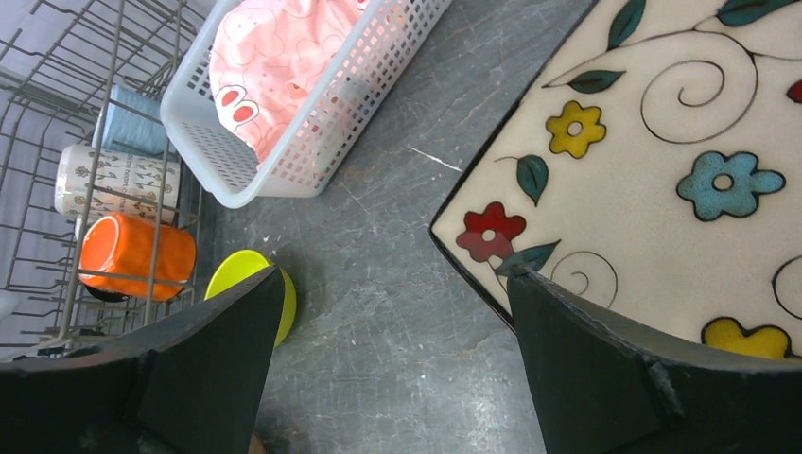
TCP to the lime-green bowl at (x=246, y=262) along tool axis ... 17cm
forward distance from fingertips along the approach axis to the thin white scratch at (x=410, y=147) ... 24cm
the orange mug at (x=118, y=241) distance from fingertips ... 39cm
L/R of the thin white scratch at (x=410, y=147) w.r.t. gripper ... Right
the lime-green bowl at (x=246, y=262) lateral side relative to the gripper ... Left
